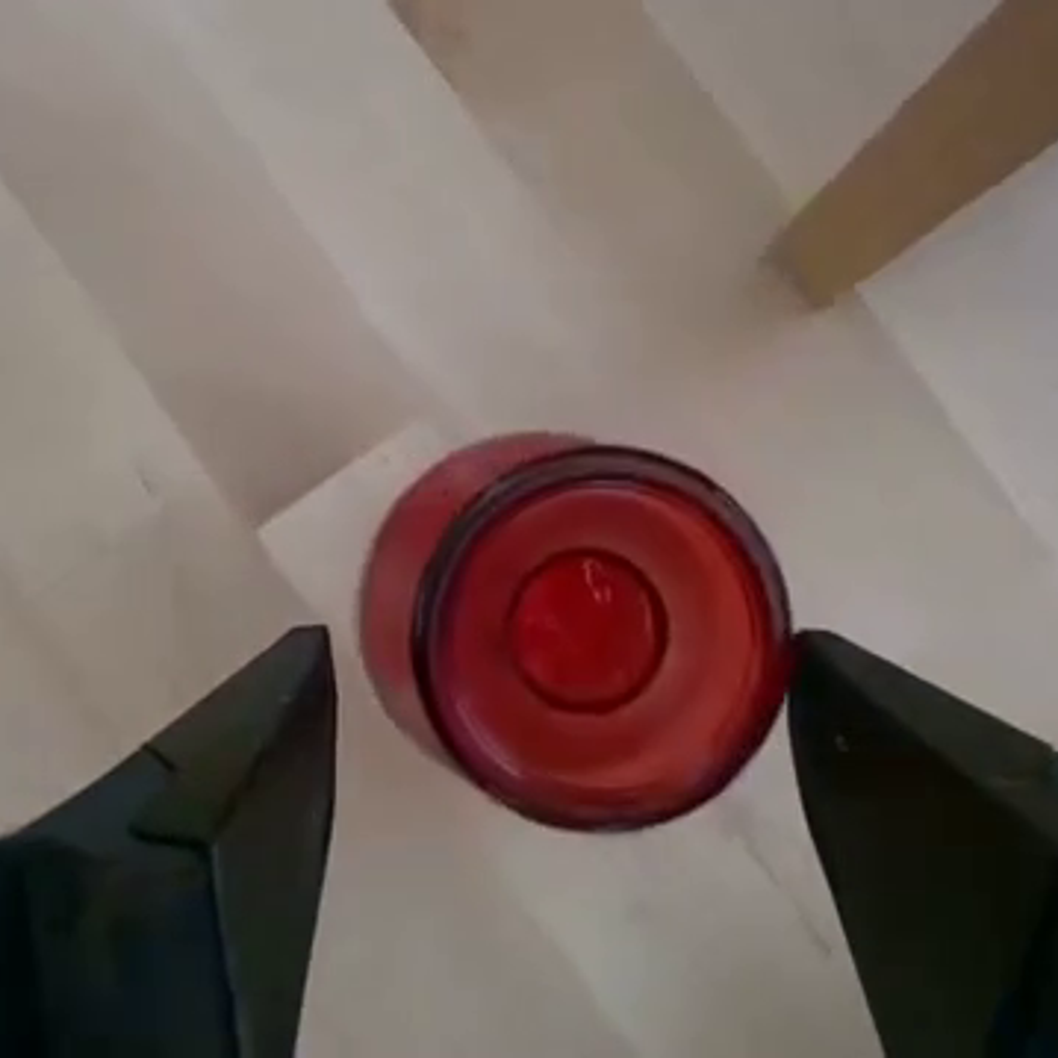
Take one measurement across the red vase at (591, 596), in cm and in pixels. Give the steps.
True span ≈ 4.1 cm
Endpoints: (492, 794), (661, 457)
Apparent span = √((661 - 492)² + (794 - 457)²) = 377 px
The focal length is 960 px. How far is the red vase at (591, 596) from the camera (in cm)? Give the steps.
Distance from the camera = focal length × true span / apparent span = 960 × 4.1 / 377 = 10.4 cm
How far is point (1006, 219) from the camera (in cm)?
21.7
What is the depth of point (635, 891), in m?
0.207
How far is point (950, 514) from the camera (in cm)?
21.4
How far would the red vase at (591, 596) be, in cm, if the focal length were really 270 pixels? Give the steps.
Distance from the camera = focal length × true span / apparent span = 270 × 4.1 / 377 = 2.9 cm
